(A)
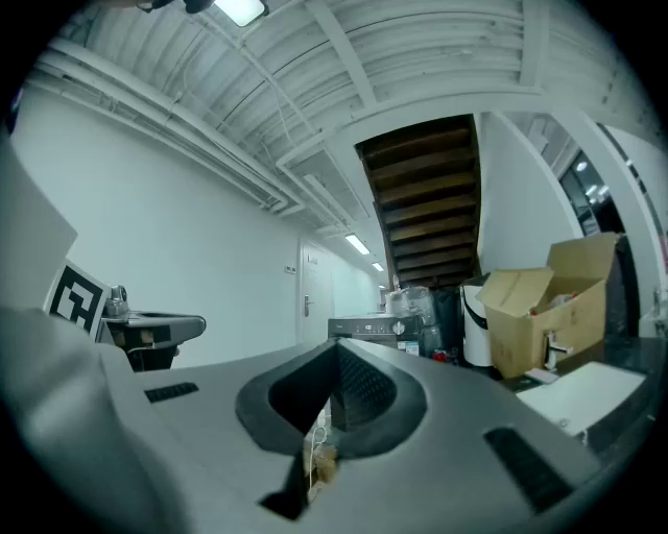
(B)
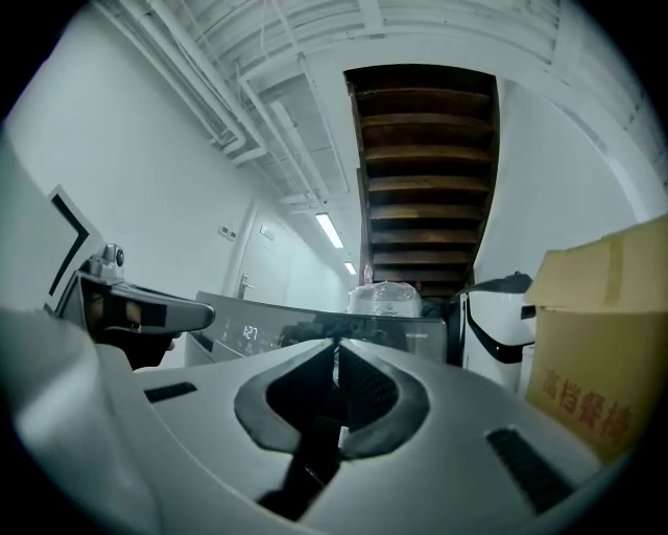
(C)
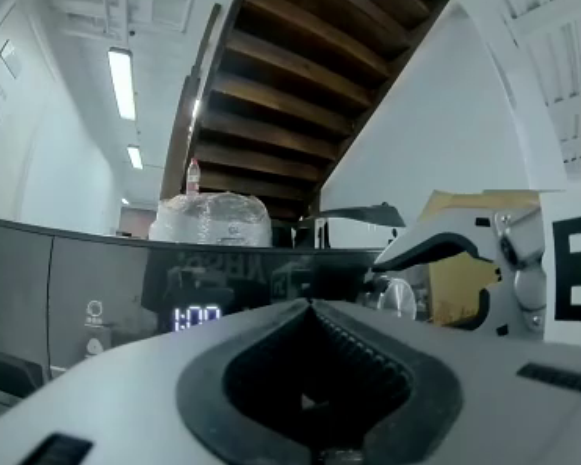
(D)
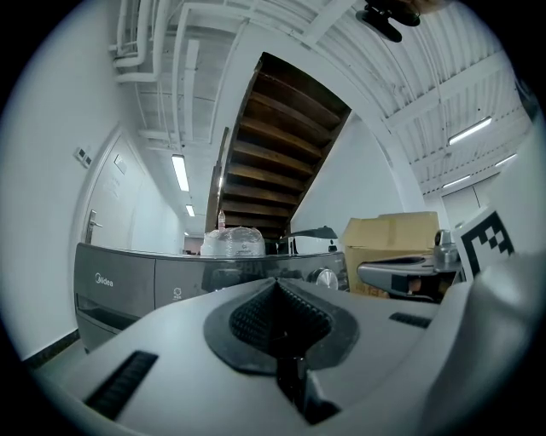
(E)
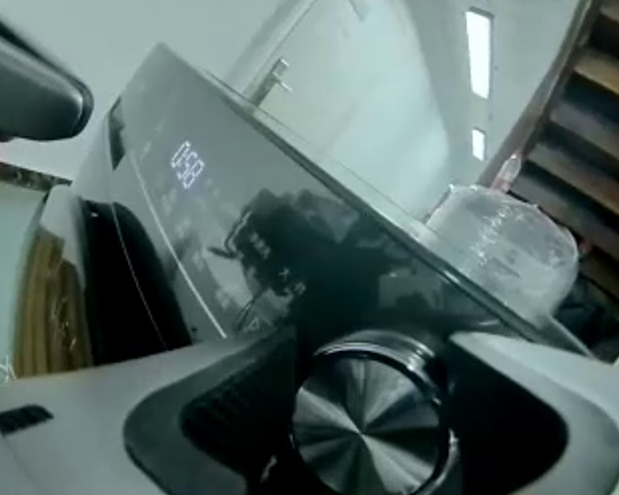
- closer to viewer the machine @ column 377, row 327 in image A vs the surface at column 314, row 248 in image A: the machine @ column 377, row 327 in image A
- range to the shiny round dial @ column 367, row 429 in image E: 0.09 m
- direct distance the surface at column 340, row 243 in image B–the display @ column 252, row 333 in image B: 3.00 m
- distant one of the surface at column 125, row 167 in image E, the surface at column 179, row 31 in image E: the surface at column 179, row 31 in image E
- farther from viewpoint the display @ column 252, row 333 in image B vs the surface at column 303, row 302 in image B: the surface at column 303, row 302 in image B
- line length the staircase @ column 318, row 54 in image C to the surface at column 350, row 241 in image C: 1.21 m
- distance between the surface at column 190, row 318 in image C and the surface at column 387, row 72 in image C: 1.88 m
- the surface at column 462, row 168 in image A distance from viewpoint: 1.27 m
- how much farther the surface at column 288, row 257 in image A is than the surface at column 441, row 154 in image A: 0.98 m
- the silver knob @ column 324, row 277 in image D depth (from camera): 0.22 m
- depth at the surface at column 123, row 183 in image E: 0.25 m
